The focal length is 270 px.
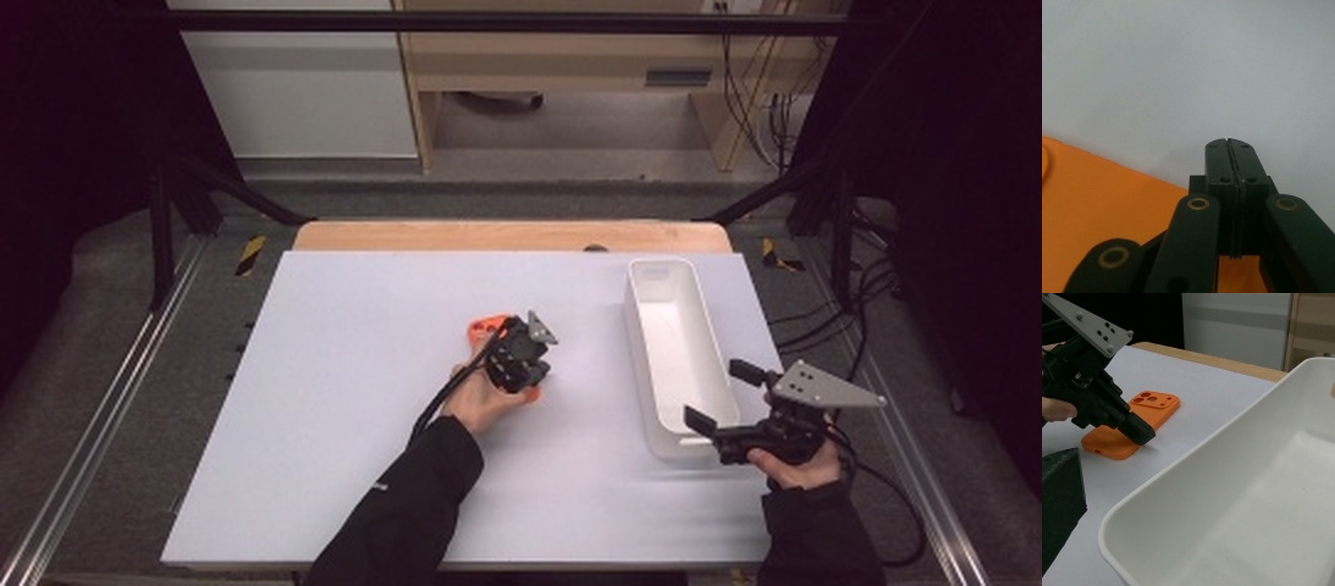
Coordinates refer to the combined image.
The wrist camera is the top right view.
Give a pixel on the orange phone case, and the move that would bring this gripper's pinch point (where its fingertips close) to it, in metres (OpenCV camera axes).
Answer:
(1062,206), offset (-0.066, 0.017, -0.003)

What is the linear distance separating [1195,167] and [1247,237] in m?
0.054

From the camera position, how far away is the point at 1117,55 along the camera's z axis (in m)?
0.148

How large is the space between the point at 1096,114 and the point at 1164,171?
48mm

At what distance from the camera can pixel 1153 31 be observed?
0.495 ft

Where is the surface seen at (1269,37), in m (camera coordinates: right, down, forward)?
(0.044, -0.059, 0.140)

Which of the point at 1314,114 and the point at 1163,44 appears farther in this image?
the point at 1163,44

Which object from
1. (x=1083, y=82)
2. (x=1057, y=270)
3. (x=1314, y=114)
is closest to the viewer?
(x=1057, y=270)

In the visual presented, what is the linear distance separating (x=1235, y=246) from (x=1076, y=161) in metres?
0.078

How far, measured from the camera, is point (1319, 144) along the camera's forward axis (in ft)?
0.386

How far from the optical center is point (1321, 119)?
0.122m

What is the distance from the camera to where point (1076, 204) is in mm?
110

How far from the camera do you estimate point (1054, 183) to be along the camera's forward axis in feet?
0.374

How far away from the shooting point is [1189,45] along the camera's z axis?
14.5cm

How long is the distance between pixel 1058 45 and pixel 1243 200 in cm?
14.4

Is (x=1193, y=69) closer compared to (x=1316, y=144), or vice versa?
(x=1316, y=144)

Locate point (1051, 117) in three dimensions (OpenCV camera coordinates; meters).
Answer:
(-0.071, -0.015, 0.139)

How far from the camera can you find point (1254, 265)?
0.089m
